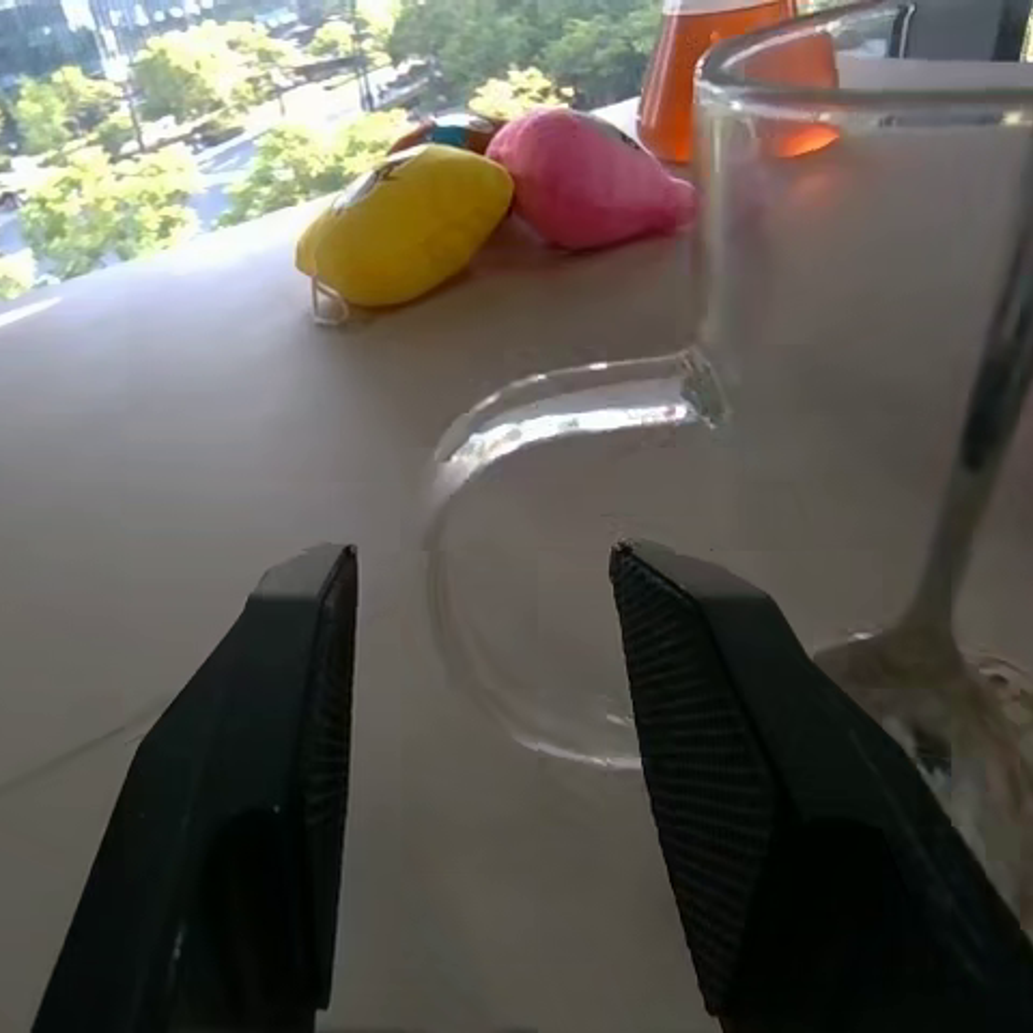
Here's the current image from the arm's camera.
The true width of the pink toy is 2.1 inches.
The longest side of the pink toy is approximately 3.1 inches.
The distance from the camera to the pink toy comes out to 13.8 inches.
